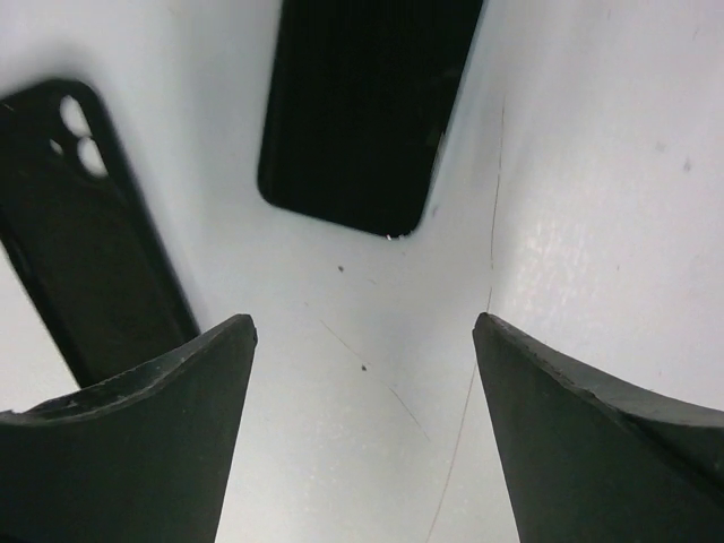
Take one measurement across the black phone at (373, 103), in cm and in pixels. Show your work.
Actual span: about 7.2 cm
Edge pixels: (272, 78), (449, 122)
Span in the image = sqrt((449 - 272)^2 + (122 - 78)^2) = 182 px
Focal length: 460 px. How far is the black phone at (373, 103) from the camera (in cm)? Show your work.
Depth = focal length * actual span / span in the image = 460 * 7.2 / 182 = 18.2 cm
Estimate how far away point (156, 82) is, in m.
0.19
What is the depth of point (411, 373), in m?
0.21
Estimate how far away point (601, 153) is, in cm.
17.0
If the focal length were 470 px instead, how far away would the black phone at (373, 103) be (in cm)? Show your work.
Depth = focal length * actual span / span in the image = 470 * 7.2 / 182 = 18.6 cm
